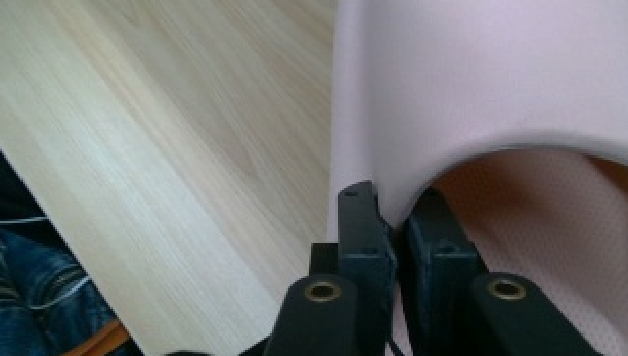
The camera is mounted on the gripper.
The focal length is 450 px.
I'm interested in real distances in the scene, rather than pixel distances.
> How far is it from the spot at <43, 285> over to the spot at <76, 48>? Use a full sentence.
The distance separating the spot at <43, 285> and the spot at <76, 48> is roughly 0.168m.
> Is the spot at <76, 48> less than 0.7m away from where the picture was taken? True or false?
True
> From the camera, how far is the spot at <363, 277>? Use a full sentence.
The range from the camera to the spot at <363, 277> is 0.080m.
